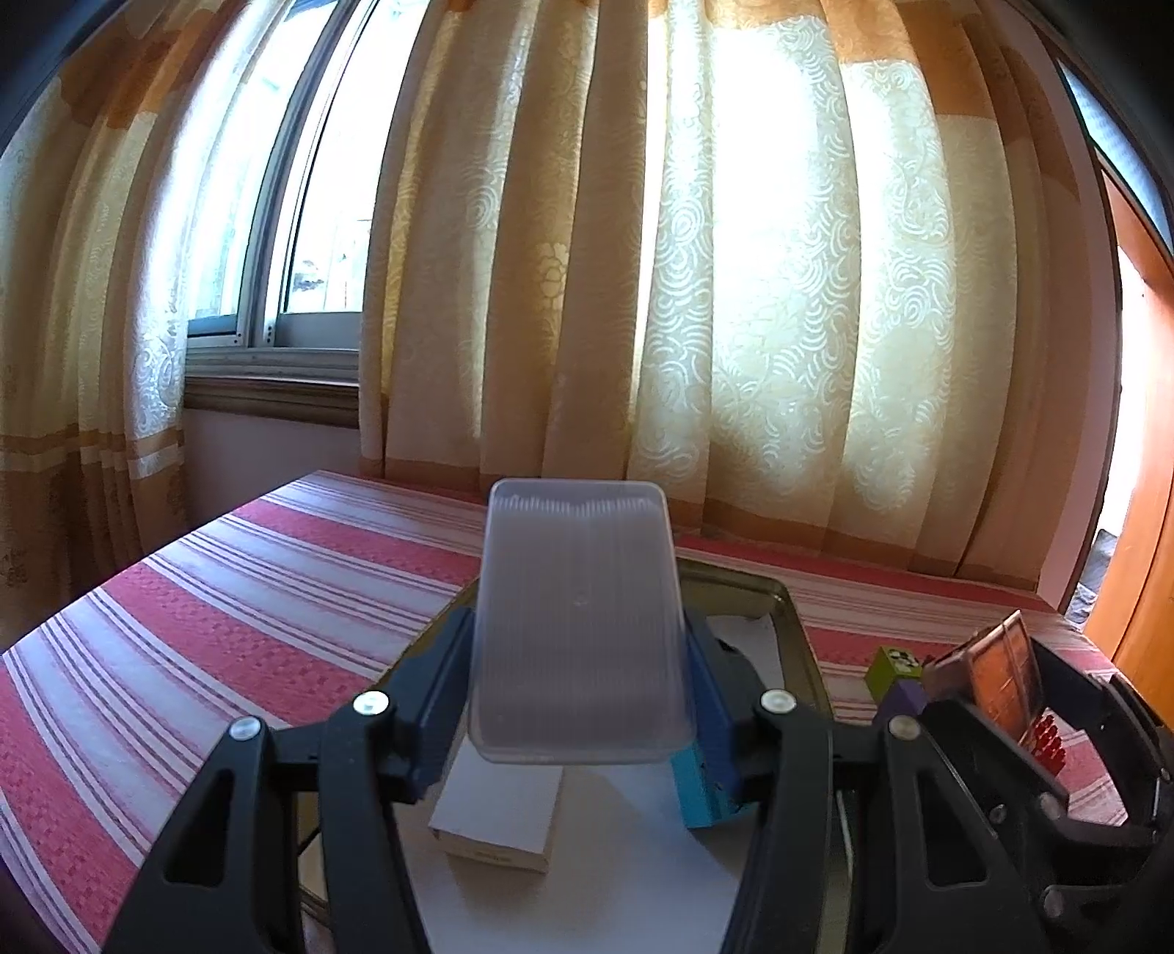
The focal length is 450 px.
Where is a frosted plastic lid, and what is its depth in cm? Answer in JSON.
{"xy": [580, 674], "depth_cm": 9.7}
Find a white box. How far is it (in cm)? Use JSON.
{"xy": [495, 813], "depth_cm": 12.7}
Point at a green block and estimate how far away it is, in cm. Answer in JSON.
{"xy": [894, 664], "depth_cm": 23.7}
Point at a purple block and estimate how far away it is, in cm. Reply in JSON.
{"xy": [907, 697], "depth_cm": 19.5}
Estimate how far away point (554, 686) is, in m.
0.096
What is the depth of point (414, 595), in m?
0.304
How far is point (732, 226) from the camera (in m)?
0.400
